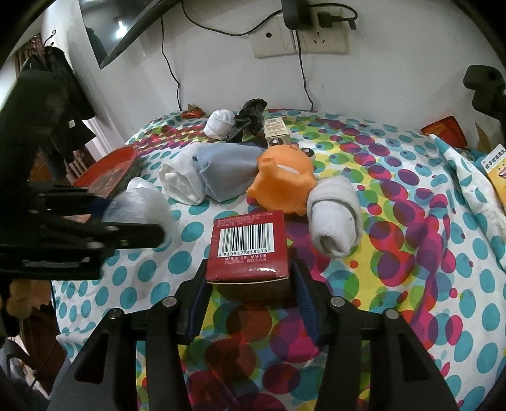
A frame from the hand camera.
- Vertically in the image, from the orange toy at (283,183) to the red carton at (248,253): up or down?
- Down.
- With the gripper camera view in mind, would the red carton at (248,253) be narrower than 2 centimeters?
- No.
